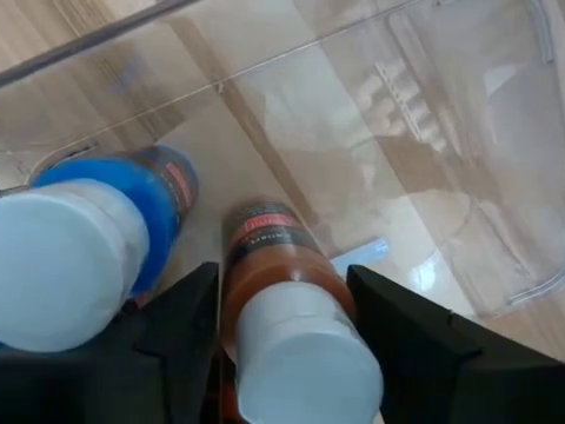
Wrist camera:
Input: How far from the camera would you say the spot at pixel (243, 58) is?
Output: about 150mm
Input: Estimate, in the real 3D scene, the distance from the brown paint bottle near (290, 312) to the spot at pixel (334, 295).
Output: about 19mm
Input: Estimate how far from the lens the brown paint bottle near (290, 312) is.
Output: about 71mm
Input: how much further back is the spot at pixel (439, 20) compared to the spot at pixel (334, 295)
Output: about 71mm
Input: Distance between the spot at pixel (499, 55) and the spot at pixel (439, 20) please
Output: about 30mm
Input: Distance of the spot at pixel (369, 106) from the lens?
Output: about 162mm
